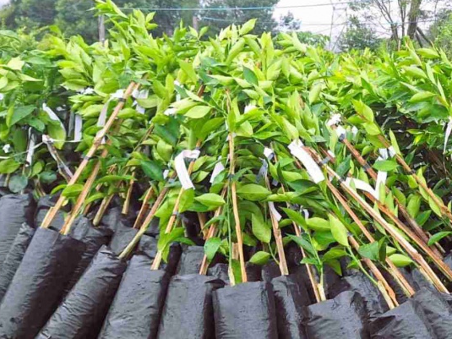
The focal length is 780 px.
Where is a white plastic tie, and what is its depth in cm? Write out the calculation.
Position in the image: (306, 161)
Endpoints: (292, 141), (321, 181)
Apparent size = √((321 - 292)² + (181 - 141)²) = 49 px
Physical size ≈ 10.3 cm
Depth = focal length × physical size / apparent size = 780 × 10.3 / 49 = 164.0 cm
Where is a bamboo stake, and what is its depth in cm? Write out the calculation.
Position in the image: (88, 155)
Endpoints: (42, 227), (133, 82)
Apparent size = √((133 - 42)² + (227 - 82)²) = 171 px
Physical size ≈ 39.5 cm
Depth = focal length × physical size / apparent size = 780 × 39.5 / 171 = 180.2 cm
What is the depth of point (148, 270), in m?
1.65
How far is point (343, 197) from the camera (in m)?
1.74
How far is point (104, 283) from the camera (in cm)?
166.4
